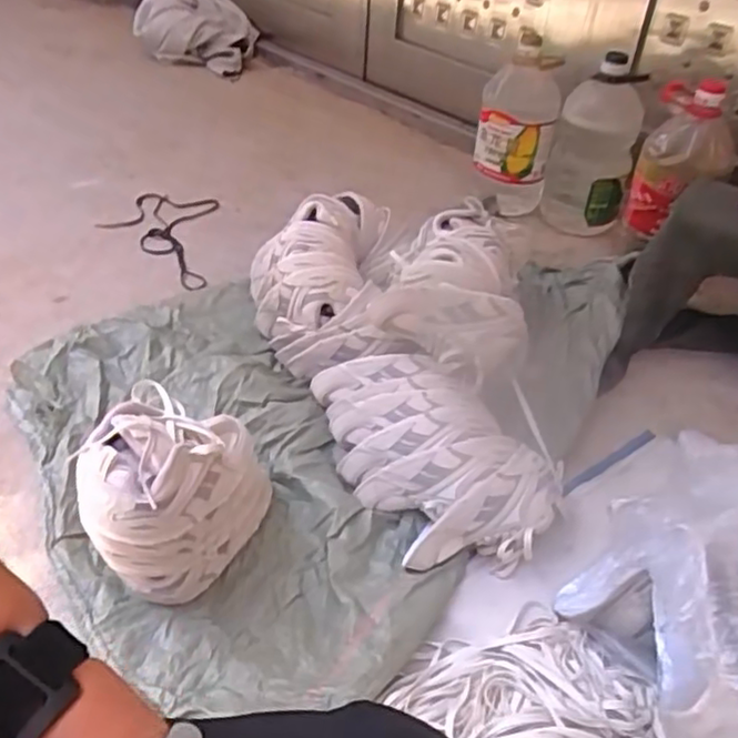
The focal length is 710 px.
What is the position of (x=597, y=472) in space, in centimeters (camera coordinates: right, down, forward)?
(33.0, 14.9, 102.4)

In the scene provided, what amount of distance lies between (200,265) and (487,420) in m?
0.751

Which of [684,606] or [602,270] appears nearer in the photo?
[684,606]

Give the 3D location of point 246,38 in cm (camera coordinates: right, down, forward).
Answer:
(-38.2, -103.5, 226.0)

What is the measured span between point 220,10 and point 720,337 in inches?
74.79

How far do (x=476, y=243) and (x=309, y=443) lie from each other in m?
0.369

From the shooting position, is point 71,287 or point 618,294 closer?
point 618,294

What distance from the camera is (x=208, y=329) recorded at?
45.94 inches

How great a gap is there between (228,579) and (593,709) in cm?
43.1

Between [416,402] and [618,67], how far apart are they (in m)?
0.853

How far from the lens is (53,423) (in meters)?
1.026

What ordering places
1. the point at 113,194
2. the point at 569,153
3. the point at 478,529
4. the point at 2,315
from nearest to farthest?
the point at 478,529
the point at 2,315
the point at 569,153
the point at 113,194

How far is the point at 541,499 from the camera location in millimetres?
841

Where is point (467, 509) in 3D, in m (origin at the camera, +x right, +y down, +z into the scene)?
(0.115, 0.165, 0.829)

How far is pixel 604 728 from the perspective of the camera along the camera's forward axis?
65.8 cm

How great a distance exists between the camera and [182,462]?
728 millimetres

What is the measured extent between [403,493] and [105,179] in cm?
115.7

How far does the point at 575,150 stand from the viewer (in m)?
1.419

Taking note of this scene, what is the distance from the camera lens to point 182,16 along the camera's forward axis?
2269mm

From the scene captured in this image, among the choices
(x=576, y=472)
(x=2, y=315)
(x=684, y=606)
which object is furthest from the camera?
(x=2, y=315)

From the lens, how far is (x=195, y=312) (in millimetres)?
1238

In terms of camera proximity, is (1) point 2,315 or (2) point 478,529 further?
(1) point 2,315

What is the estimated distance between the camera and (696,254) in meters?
1.078
